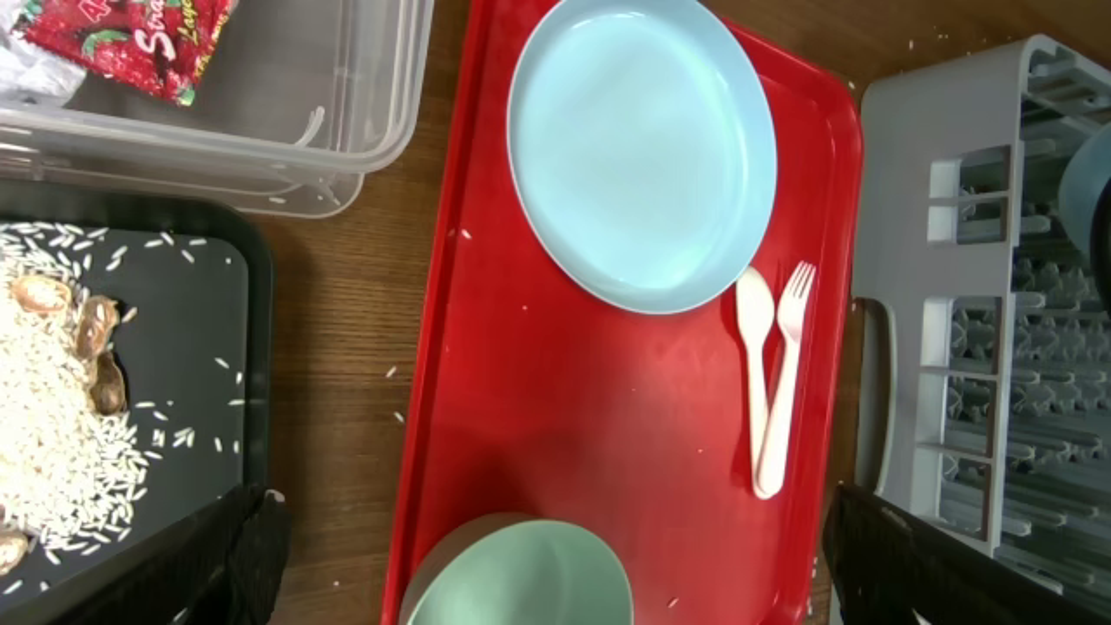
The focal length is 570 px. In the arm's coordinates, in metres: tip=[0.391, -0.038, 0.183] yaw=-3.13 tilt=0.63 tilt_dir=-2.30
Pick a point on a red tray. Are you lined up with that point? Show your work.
Red tray: pixel (580, 424)
Spot straight below the gripper: (374, 380)
Gap right in the image ≈ 0.113 m
Gap up in the image ≈ -0.030 m
Image right, in the arm's axes = (cos(yaw), sin(yaw)) = (cos(-3.13), sin(-3.13)) = (-1.000, -0.012)
Image up, in the arm's axes = (-sin(yaw), cos(yaw)) = (0.012, -1.000)
Move = gap right × image right + gap up × image up = 0.113 × (-1.000, -0.012) + (-0.030) × (0.012, -1.000) = (-0.113, 0.029) m
Target = tip + move = (0.391, -0.038) + (-0.113, 0.029) = (0.278, -0.009) m
Length of the move = √((-0.113)² + 0.029²) = 0.117 m
Lined up (within 0.02 m)? 0.117 ≥ 0.02, so no
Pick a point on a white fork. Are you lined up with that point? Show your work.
White fork: pixel (795, 294)
Spot straight below the gripper: (374, 380)
Gap right in the image ≈ 0.279 m
Gap up in the image ≈ 0.047 m
Image right, in the arm's axes = (cos(yaw), sin(yaw)) = (cos(-3.13), sin(-3.13)) = (-1.000, -0.012)
Image up, in the arm's axes = (-sin(yaw), cos(yaw)) = (0.012, -1.000)
Move = gap right × image right + gap up × image up = 0.279 × (-1.000, -0.012) + 0.047 × (0.012, -1.000) = (-0.278, -0.050) m
Target = tip + move = (0.391, -0.038) + (-0.278, -0.050) = (0.113, -0.088) m
Length of the move = √((-0.278)² + (-0.050)²) = 0.282 m
Lined up (within 0.02 m)? 0.282 ≥ 0.02, so no
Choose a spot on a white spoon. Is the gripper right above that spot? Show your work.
White spoon: pixel (754, 294)
Spot straight below the gripper: (374, 380)
Gap right in the image ≈ 0.238 m
Gap up in the image ≈ 0.045 m
Image right, in the arm's axes = (cos(yaw), sin(yaw)) = (cos(-3.13), sin(-3.13)) = (-1.000, -0.012)
Image up, in the arm's axes = (-sin(yaw), cos(yaw)) = (0.012, -1.000)
Move = gap right × image right + gap up × image up = 0.238 × (-1.000, -0.012) + 0.045 × (0.012, -1.000) = (-0.237, -0.048) m
Target = tip + move = (0.391, -0.038) + (-0.237, -0.048) = (0.154, -0.086) m
Length of the move = √((-0.237)² + (-0.048)²) = 0.242 m
Lined up (within 0.02 m)? 0.242 ≥ 0.02, so no
